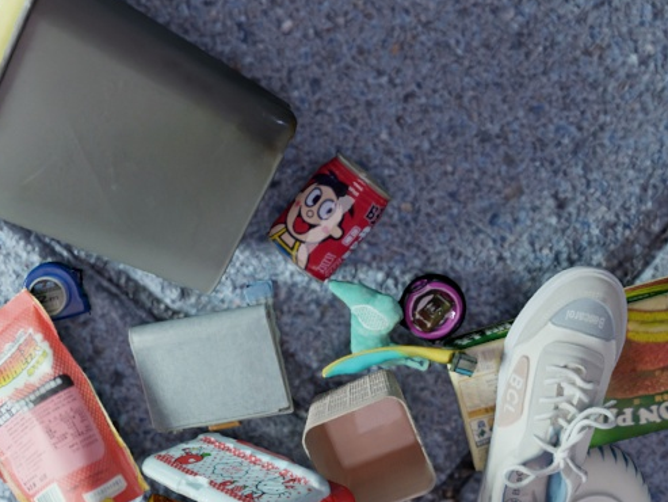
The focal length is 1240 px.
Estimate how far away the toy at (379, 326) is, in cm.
106.0
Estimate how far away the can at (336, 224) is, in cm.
103.8
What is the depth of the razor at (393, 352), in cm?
103.9
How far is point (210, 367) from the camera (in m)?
1.078
